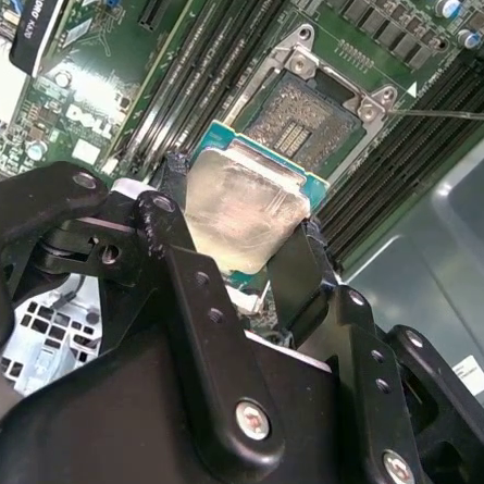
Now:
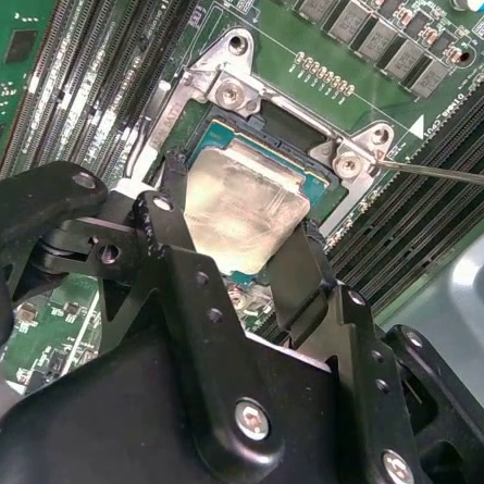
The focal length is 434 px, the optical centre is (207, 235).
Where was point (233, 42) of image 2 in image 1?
[302, 33]
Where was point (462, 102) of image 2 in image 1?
[441, 74]
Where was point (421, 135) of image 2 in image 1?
[414, 95]
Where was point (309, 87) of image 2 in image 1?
[346, 61]
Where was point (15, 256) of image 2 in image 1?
on the gripper
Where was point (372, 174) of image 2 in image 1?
[383, 119]
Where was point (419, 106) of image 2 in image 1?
[413, 75]
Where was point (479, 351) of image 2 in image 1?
[448, 236]
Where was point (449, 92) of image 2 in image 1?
[432, 67]
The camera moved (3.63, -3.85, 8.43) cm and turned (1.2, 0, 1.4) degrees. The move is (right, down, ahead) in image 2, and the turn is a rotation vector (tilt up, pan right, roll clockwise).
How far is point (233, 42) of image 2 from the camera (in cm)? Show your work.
In image 1: (302, 33)
Lens distortion: small
Without the rotation = (302, 33) rotated by (-1.2, 0, -1.4) degrees = (296, 42)
Shift in x = 296 − 233 = 63 px
Pixels from centre = 296 − 207 = 89 px
Depth = (focal length × move right − pixels from centre × move ahead) ÷ shift = (434 × 3.63 − 89 × 8.43) ÷ 63 = (1575.42 − 750.27) ÷ 63 = 825.15 ÷ 63 = 13.1 cm
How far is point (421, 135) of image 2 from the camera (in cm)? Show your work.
In image 1: (414, 95)
Lens distortion: small
Without the rotation = (414, 95) rotated by (-1.2, 0, -1.4) degrees = (409, 100)
Shift in y = 100 − 135 = -35 px
Pixels from centre = 100 − 235 = -135 px
Depth = (focal length × move down − pixels from centre × move ahead) ÷ shift = (434 × (-3.85) − (-135) × 8.43) ÷ (-35) = (-1670.9 − (-1138.05)) ÷ (-35) = -532.85 ÷ (-35) = 15.2 cm
